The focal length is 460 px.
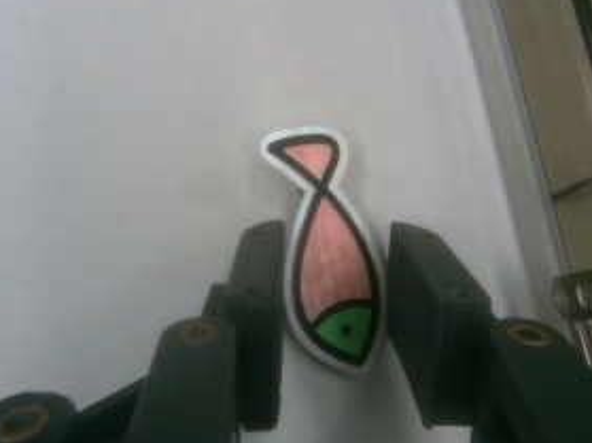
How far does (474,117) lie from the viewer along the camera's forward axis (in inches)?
4.71

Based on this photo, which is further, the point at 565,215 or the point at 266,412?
the point at 565,215

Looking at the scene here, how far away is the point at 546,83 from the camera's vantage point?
0.120m

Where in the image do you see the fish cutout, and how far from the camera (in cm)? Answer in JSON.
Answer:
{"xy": [327, 255], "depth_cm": 8.9}

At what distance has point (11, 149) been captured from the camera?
0.383 feet

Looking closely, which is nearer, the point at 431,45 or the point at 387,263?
the point at 387,263

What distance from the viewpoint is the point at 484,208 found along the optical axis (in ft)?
0.376

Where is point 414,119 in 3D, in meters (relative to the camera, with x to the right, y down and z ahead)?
(0.031, -0.026, 0.119)

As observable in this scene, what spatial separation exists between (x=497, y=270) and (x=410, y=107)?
0.153ft

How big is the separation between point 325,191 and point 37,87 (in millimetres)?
84

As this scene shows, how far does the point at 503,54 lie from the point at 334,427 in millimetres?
105

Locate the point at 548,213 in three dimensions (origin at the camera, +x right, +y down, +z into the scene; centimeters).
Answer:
(6.2, -0.2, 11.4)

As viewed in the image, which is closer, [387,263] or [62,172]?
[387,263]

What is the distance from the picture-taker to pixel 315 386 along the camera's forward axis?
10.5cm

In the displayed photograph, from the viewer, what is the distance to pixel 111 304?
10.9cm

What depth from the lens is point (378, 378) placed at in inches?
4.12

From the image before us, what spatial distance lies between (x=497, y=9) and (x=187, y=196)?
0.097 m

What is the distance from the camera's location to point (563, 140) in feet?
0.384
